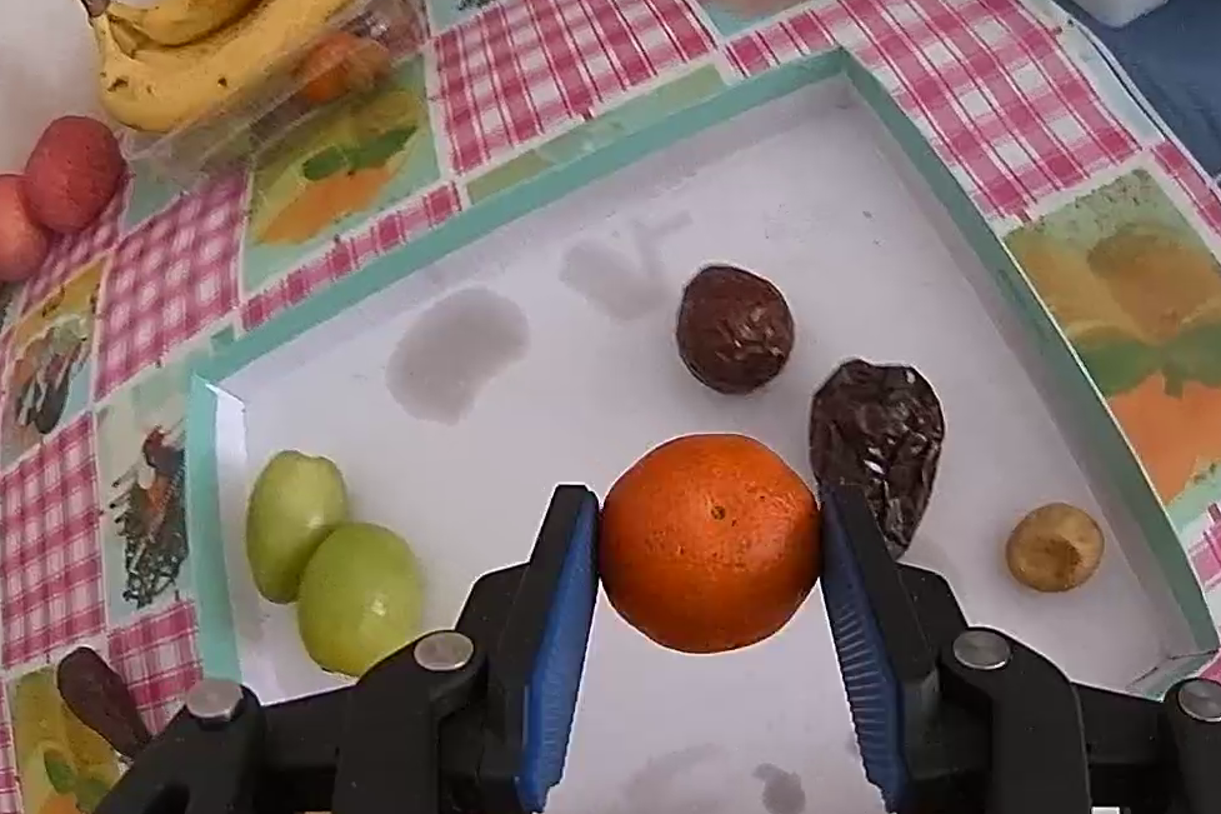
(1) Suppose the photo is turned upside down. Does the dark brown wrinkled fruit seen at (736,328) end up nearer the top than the orange seen at (707,532)?
Solution: No.
(2) Suppose a cable pulls the small brown round fruit seen at (1055,548) and the orange seen at (707,532) toward the lens at the same speed. Does the orange seen at (707,532) arrive first?
Solution: Yes.
(3) Someone told to hand over the right one of the small brown round fruit seen at (1055,548) and the dark brown wrinkled fruit seen at (736,328), as seen in this photo, gives the small brown round fruit seen at (1055,548). Was that wrong?
Solution: No.
(4) Ranking the objects by how close they appear to the image's bottom edge, closest first, does the dark brown wrinkled fruit seen at (736,328) rank above the orange seen at (707,532)?
Solution: No.
